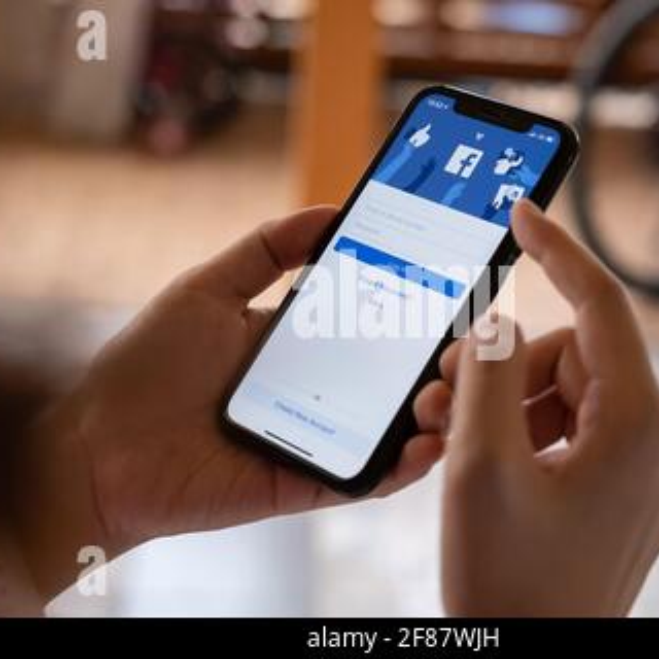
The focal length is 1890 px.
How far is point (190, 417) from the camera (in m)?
0.614
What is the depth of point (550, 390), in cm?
55.8
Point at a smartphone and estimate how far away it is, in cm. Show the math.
Position in the image: (396, 285)
Edges: (285, 458), (511, 108)
Size in pixels = √((511 - 285)² + (458 - 108)²) = 417 px
True size ≈ 13.2 cm
Distance from the camera = focal length · true size / size in pixels = 1890 · 13.2 / 417 = 59.8 cm
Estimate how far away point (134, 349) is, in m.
0.613
